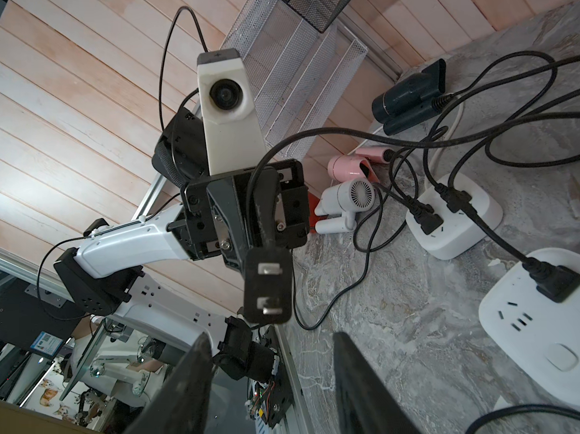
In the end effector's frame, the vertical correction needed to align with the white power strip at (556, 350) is 96 mm down.
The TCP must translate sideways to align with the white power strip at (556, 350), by 215 mm to the right.
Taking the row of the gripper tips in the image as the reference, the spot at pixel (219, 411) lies below it.
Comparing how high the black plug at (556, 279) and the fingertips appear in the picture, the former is higher.
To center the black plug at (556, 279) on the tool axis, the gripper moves 229 mm to the right and 60 mm down.
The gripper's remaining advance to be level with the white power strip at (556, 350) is 68 mm.
